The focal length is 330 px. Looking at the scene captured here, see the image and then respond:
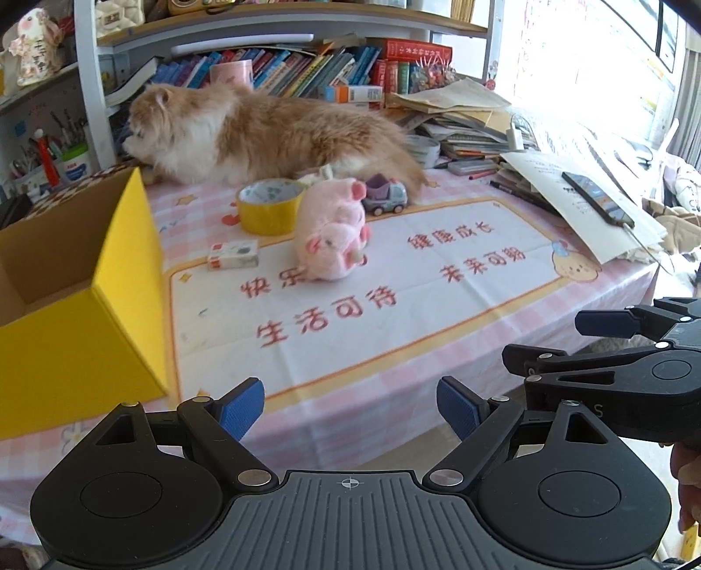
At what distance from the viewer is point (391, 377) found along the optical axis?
24.5 cm

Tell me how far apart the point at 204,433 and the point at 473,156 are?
0.67m

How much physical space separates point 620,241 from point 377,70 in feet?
2.13

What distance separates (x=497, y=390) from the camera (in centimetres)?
32.2

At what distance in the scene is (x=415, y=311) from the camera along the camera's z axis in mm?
296

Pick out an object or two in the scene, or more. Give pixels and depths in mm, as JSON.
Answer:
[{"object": "pink plush pig", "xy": [333, 233], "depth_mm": 290}, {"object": "open yellow box", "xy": [88, 307], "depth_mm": 140}, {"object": "yellow tape roll", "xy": [270, 206], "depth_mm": 350}, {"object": "phone", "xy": [598, 197], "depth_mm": 415}, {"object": "fluffy orange-and-white cat", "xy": [263, 136], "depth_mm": 464}, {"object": "small toy car", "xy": [388, 197], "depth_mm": 405}]

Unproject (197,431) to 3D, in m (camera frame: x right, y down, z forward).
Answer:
(-0.041, 0.034, 0.075)

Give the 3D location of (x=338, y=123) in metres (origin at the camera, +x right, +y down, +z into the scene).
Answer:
(-0.021, -0.272, 0.445)

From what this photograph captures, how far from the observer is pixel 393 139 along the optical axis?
48.7 cm

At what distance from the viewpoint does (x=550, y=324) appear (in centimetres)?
29.4

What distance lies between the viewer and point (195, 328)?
0.27 m

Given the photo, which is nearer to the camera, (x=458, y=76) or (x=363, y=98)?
(x=363, y=98)

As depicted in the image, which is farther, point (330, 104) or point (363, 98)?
point (363, 98)

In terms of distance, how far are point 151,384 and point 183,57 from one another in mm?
669

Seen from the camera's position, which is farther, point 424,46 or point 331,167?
point 424,46

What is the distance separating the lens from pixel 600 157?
3.474ft

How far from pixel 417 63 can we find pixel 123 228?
2.479 feet

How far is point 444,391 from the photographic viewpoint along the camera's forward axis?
12.7 centimetres
